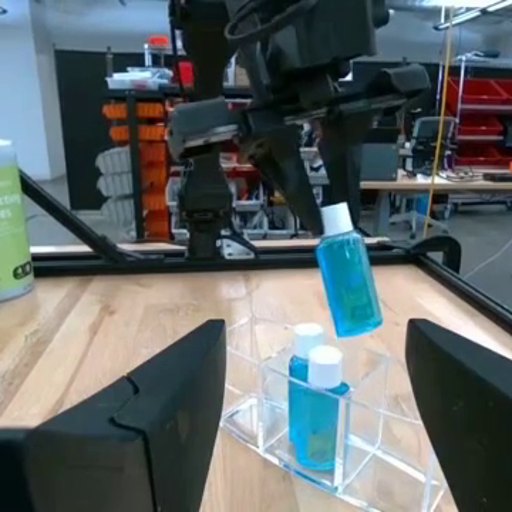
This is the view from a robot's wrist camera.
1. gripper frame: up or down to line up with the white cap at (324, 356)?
down
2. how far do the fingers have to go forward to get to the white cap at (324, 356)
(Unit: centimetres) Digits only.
17.2
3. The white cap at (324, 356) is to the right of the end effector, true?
yes
